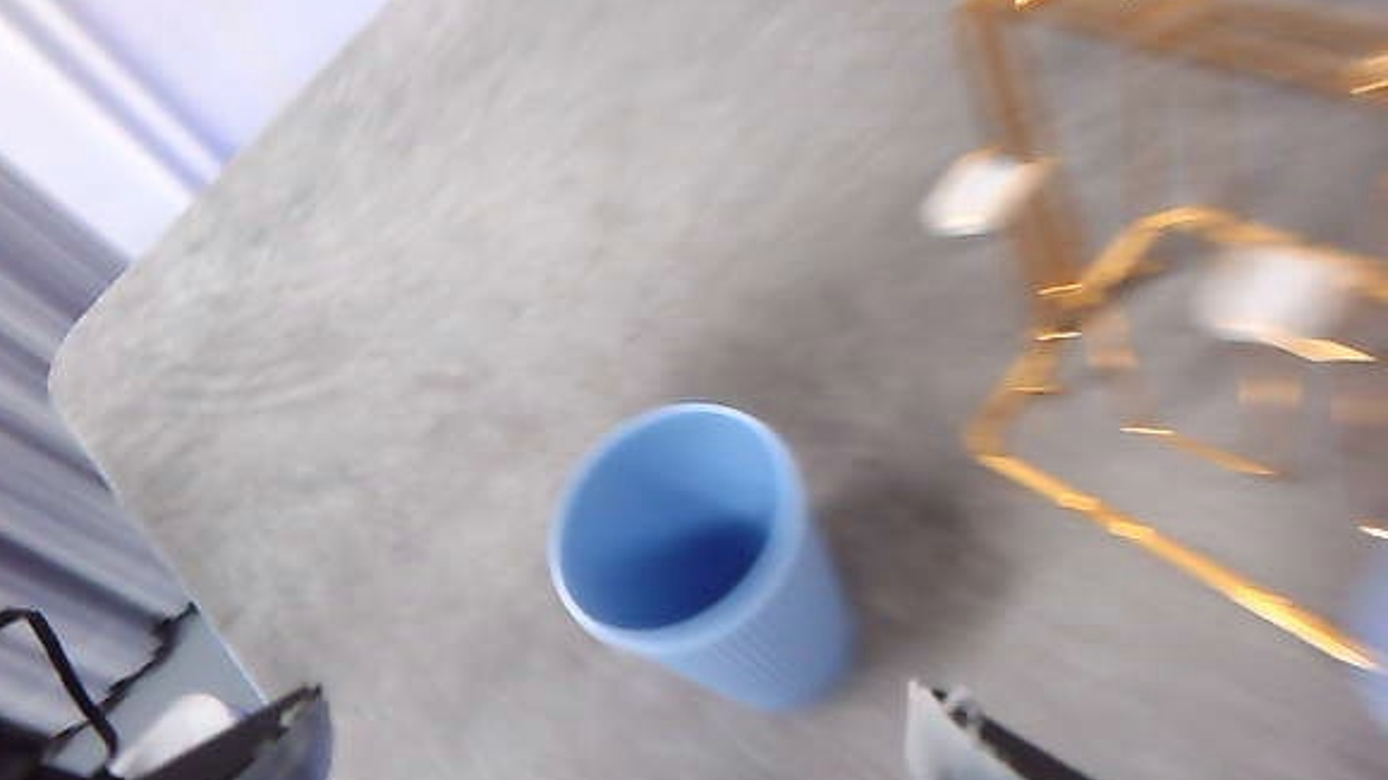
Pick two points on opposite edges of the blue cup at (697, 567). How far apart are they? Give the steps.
Physical span ≈ 7.9 cm
Edges: (573, 614), (815, 524)
Apparent span = √((815 − 573)² + (614 − 524)²) = 258 px
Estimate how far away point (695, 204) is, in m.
0.543
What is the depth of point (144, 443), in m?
0.649
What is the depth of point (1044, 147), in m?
0.468
